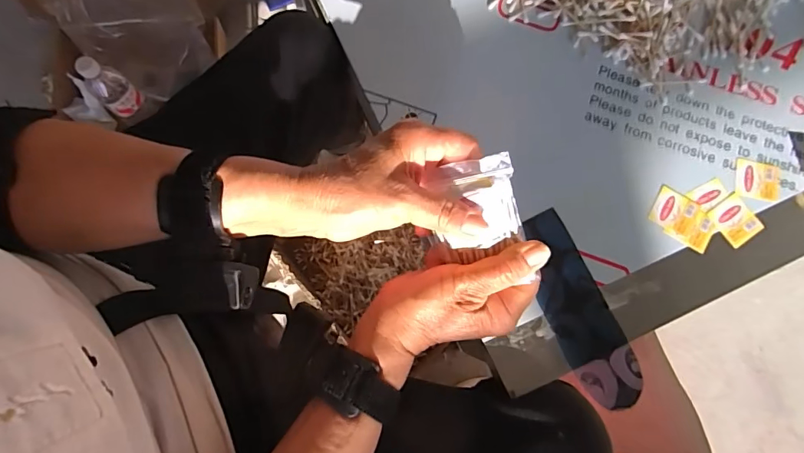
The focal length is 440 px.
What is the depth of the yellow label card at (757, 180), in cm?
45.6
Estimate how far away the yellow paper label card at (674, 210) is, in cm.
44.8
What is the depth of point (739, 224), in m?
0.445
